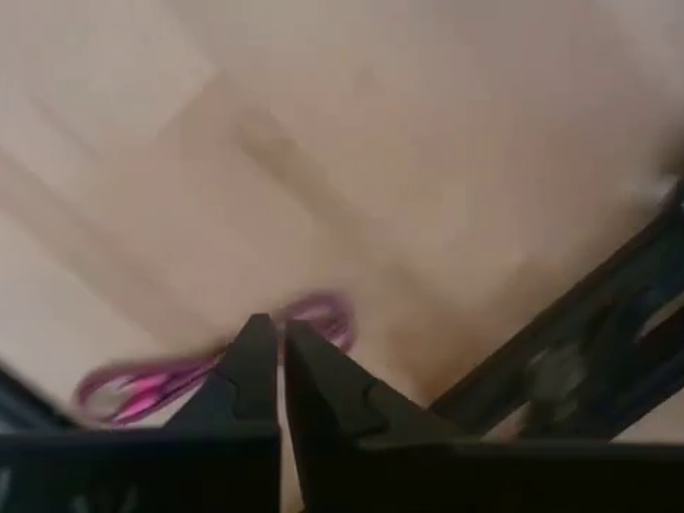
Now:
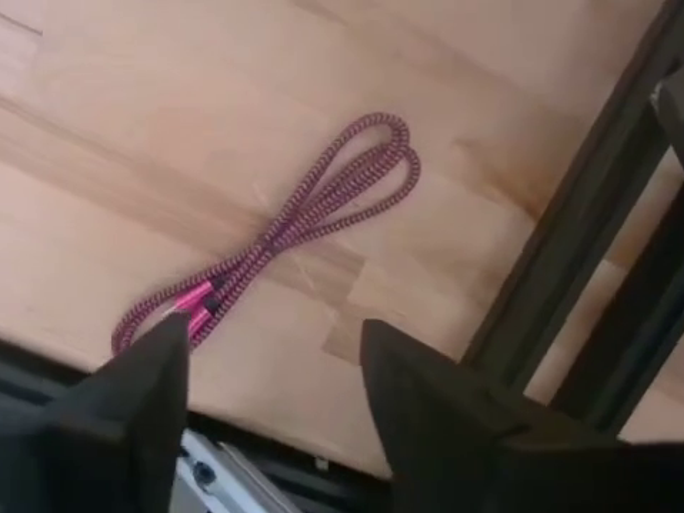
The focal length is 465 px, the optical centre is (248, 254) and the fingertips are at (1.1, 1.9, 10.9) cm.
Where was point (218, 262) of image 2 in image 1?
[174, 360]
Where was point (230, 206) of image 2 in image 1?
[196, 321]
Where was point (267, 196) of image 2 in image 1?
[226, 318]
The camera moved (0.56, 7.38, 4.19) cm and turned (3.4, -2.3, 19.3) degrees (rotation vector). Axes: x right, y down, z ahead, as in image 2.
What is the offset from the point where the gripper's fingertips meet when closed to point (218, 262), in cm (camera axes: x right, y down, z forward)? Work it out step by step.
In image 1: (174, 360)
Lens distortion: small
Without the rotation = (174, 360) rotated by (-3.4, 2.3, -19.3) degrees = (236, 404)
Parallax in y = 404 - 262 = 142 px
Pixels from centre = 404 - 254 = 150 px
Depth = (focal length * move down - pixels from centre * move ahead) / parallax = (465 * 7.38 - 150 * 4.19) / 142 = (3431.7 - 628.5) / 142 = 2803.2 / 142 = 19.7 cm
Right of the camera = (x - centre x) * depth / focal length = (218 - 248) * 19.7 / 465 = -1.3 cm
Down from the camera = (y - centre y) * depth / focal length = (262 - 254) * 19.7 / 465 = 0.3 cm
Offset = (right, down, depth) - fingertips = (-1.3, 0.3, 19.7) - (1.1, 1.9, 10.9) = (-2.4, -1.6, 8.8) cm
Would the fingertips close on that exact spot? no
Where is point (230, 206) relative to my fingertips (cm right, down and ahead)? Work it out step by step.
In image 1: (196, 321)
Lens distortion: small
Without the rotation = (196, 321) rotated by (-3.4, 2.3, -19.3) degrees = (244, 359)
Parallax in y = 359 - 206 = 153 px
Pixels from centre = 359 - 254 = 105 px
Depth = (focal length * move down - pixels from centre * move ahead) / parallax = (465 * 7.38 - 105 * 4.19) / 153 = (3431.7 - 439.95) / 153 = 2991.75 / 153 = 19.6 cm
Right of the camera = (x - centre x) * depth / focal length = (230 - 248) * 19.6 / 465 = -0.8 cm
Down from the camera = (y - centre y) * depth / focal length = (206 - 254) * 19.6 / 465 = -2.0 cm
Offset = (right, down, depth) - fingertips = (-0.8, -2.0, 19.6) - (1.1, 1.9, 10.9) = (-1.9, -3.9, 8.7) cm
Would the fingertips close on that exact spot? no
